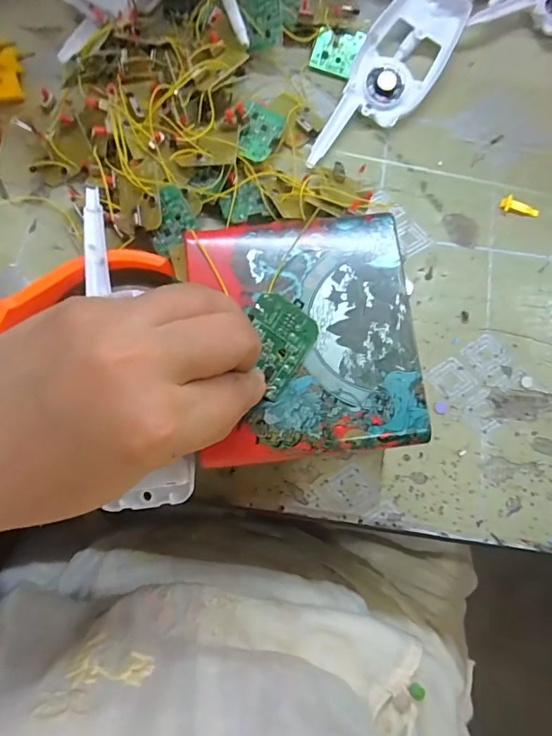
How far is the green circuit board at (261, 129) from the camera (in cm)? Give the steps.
Edge pixels: (266, 107), (243, 157)
Actual span ≈ 4.0 cm
Span in the image = √((266 - 243)² + (157 - 107)²) = 55 px
Focal length ≈ 460 px
Depth = focal length · actual span / span in the image = 460 · 4.0 / 55 = 33.5 cm
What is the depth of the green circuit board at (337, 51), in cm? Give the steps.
Edge pixels: (359, 31), (343, 80)
Actual span ≈ 4.0 cm
Span in the image = √((359 - 343)² + (80 - 31)²) = 52 px
Depth = focal length · actual span / span in the image = 460 · 4.0 / 52 = 35.4 cm
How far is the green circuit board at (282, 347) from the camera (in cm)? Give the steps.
Edge pixels: (274, 292), (274, 402)
Actual span ≈ 5.0 cm
Span in the image = 402 - 292 = 110 px
Depth = focal length · actual span / span in the image = 460 · 5.0 / 110 = 20.9 cm
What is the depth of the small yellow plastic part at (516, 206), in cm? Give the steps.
Edge pixels: (502, 199), (537, 217)
Actual span ≈ 2.9 cm
Span in the image = √((537 - 502)² + (217 - 199)²) = 39 px
Depth = focal length · actual span / span in the image = 460 · 2.9 / 39 = 34.2 cm
